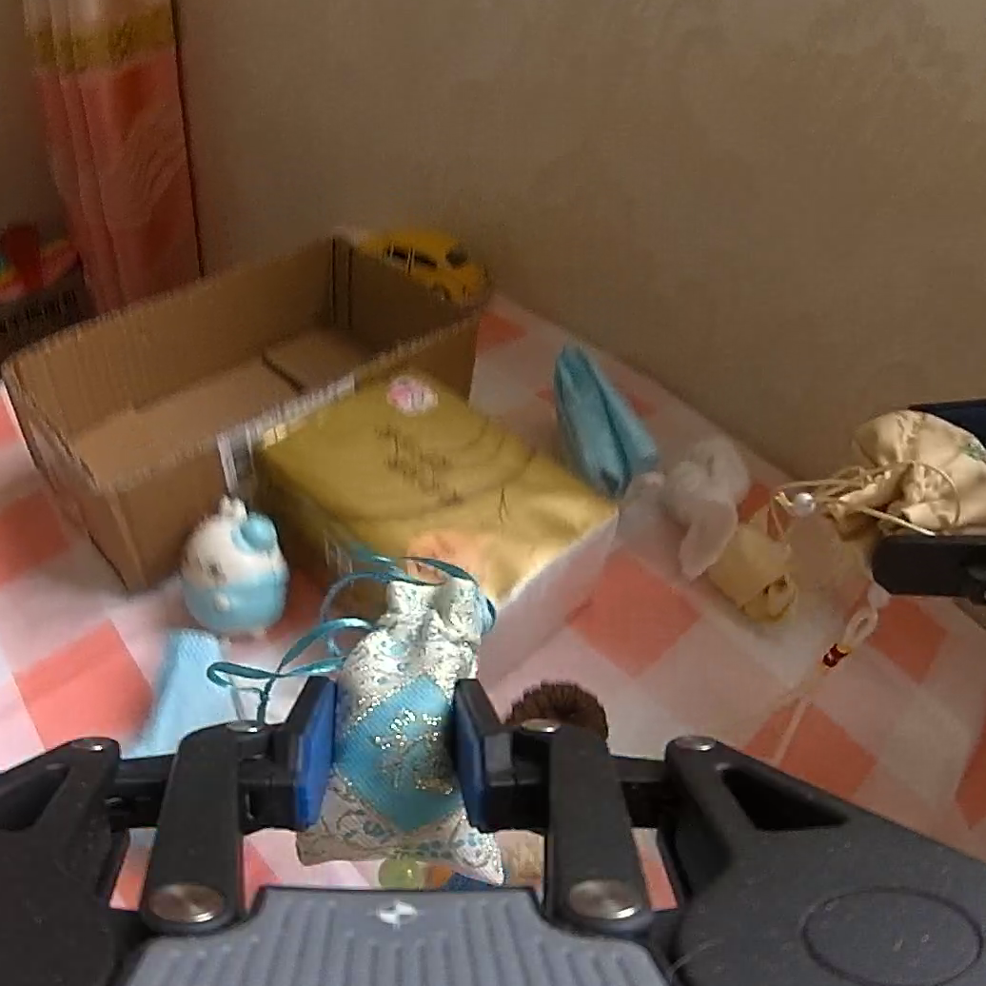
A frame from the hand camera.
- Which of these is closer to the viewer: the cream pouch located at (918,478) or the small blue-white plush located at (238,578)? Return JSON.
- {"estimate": "cream pouch"}
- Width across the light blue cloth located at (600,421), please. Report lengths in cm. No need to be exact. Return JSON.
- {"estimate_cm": 4}
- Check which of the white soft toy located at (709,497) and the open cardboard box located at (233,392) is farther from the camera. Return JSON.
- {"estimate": "open cardboard box"}
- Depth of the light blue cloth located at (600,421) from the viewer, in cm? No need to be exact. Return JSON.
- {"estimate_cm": 34}
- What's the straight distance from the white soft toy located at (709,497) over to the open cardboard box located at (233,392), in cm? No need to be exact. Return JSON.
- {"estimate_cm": 28}
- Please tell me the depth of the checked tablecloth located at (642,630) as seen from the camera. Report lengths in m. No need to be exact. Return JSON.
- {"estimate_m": 0.31}
